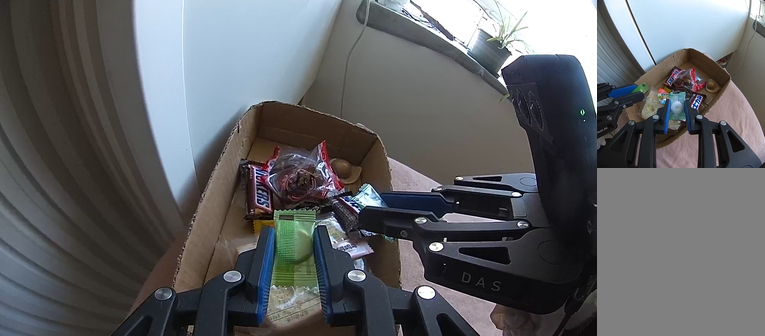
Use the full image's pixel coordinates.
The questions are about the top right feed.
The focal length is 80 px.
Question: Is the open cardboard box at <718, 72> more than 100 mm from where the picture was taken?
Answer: Yes.

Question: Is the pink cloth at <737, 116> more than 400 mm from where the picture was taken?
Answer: No.

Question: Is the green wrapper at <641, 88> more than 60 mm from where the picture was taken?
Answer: Yes.

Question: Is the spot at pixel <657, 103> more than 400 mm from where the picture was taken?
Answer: No.

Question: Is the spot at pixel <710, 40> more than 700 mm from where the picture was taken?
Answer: No.

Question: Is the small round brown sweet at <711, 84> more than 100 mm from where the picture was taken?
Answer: Yes.

